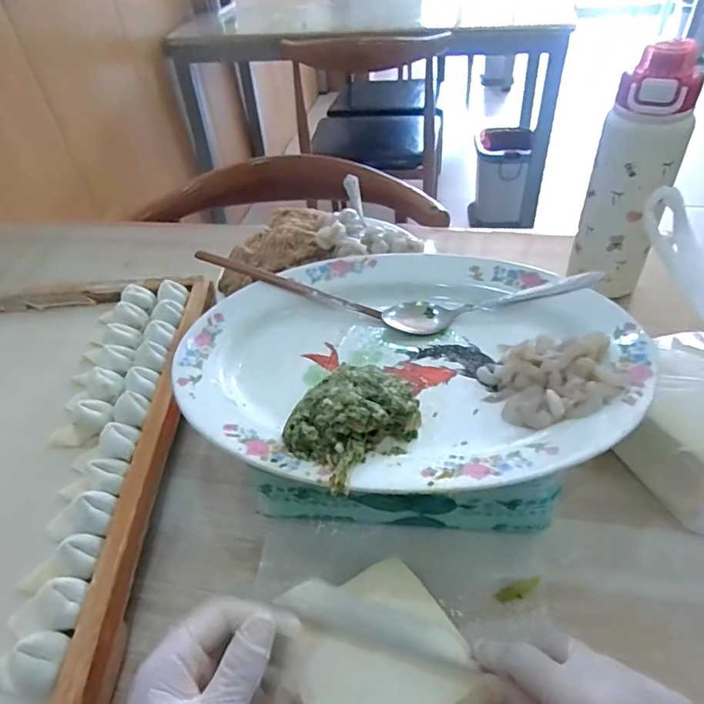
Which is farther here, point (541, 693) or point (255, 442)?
point (255, 442)

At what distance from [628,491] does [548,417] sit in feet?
0.43

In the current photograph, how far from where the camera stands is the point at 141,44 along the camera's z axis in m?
1.61

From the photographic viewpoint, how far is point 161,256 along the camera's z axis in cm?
74.7

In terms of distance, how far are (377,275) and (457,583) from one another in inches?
10.37

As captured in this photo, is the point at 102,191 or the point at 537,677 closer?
the point at 537,677

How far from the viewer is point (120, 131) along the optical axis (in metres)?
1.50

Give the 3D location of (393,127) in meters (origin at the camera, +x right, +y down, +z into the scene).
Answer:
(0.140, -0.748, 1.756)

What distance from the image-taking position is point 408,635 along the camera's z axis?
1.061 ft

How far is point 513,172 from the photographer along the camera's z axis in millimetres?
1943

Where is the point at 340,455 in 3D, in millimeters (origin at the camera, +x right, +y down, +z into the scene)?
(-7, 65, 330)

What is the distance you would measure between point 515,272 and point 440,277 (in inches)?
2.57

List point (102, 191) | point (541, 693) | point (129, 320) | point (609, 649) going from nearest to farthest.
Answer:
point (541, 693)
point (609, 649)
point (129, 320)
point (102, 191)

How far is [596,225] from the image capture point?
53.2cm

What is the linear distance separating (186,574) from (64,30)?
140.7 cm

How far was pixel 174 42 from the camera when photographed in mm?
1684

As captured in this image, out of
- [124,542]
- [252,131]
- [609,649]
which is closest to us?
[609,649]

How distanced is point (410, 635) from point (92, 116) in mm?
1500

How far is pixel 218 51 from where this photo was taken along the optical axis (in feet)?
6.02

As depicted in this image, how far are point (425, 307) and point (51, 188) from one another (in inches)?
43.00

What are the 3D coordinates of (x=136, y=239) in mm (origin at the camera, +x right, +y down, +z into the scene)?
(-300, -157, 733)

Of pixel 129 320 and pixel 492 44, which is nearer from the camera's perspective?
pixel 129 320

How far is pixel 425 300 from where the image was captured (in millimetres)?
463
